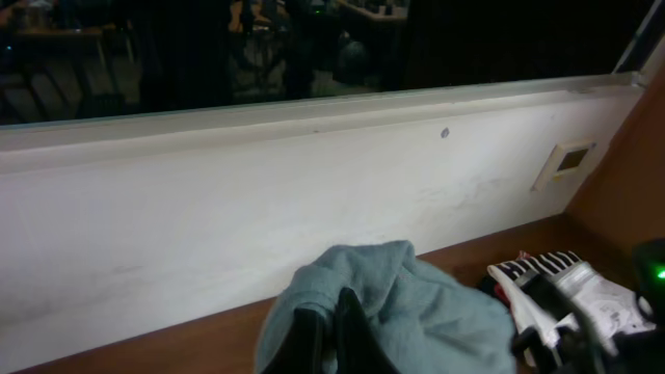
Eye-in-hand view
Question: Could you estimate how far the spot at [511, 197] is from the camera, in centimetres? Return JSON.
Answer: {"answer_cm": 80.9}

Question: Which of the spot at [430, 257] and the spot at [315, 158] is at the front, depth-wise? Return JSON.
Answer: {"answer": "spot at [315, 158]"}

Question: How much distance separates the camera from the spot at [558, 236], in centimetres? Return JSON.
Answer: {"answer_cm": 89.9}

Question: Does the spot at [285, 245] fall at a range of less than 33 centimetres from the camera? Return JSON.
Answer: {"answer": false}

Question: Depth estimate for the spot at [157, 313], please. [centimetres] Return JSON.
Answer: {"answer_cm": 57.6}

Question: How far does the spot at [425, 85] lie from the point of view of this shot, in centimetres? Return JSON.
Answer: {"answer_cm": 55.5}

